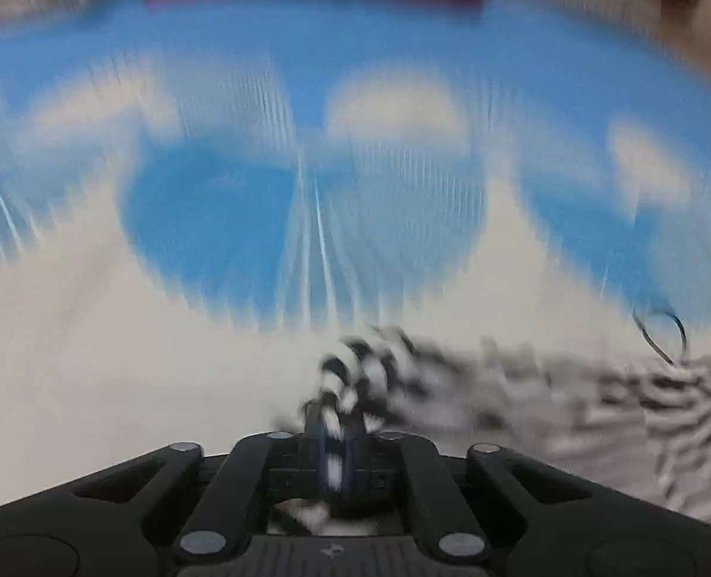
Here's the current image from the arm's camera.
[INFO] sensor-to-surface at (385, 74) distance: 415 mm
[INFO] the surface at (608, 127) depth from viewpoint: 451 mm
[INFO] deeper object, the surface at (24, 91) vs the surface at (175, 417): The surface at (24, 91)
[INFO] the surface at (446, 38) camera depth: 517 mm
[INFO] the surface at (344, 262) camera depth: 253 mm
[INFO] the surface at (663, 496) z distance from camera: 172 mm
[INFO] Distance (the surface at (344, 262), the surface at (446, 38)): 439 mm
